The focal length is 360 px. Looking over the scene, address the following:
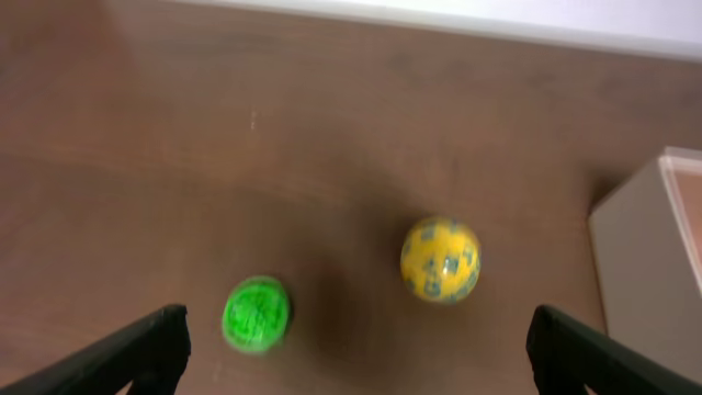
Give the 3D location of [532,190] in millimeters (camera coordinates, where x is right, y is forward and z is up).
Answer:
(194, 385, 8)

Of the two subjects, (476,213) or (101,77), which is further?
(101,77)

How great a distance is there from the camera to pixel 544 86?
18.79 inches

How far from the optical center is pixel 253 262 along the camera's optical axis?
332mm

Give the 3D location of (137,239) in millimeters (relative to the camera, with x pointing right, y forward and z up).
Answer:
(-209, 341, -40)

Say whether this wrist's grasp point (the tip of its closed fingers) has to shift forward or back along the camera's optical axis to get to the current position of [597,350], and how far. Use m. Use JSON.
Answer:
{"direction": "back", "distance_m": 0.027}

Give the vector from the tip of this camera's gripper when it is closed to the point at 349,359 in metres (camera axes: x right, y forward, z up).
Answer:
(-0.003, 0.194, -0.098)

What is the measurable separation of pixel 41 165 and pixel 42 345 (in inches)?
8.03

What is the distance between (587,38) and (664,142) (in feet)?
0.628

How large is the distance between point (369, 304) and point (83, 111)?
0.415 meters

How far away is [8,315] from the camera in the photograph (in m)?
0.299

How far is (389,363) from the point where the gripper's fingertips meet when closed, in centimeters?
22.0

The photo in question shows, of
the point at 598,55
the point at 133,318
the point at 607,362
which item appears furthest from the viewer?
the point at 598,55

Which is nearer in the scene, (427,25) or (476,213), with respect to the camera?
(476,213)

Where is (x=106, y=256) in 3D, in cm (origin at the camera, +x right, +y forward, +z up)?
(-23.1, 33.1, -5.4)

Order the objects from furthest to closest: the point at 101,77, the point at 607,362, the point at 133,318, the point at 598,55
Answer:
1. the point at 598,55
2. the point at 101,77
3. the point at 133,318
4. the point at 607,362

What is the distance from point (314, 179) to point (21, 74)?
1.406 feet

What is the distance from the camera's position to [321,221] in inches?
14.10

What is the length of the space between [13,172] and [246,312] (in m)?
0.319

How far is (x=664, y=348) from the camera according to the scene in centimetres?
24.0

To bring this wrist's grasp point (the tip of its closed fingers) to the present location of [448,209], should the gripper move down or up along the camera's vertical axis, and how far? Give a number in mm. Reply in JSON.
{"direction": "up", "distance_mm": 22}

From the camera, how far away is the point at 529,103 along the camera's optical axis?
0.458 metres

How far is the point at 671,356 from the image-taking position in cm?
23.3

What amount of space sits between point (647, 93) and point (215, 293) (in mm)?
589

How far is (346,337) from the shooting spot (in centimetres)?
29.9

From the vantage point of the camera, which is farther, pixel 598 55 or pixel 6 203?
pixel 598 55

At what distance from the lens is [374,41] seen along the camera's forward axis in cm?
52.1
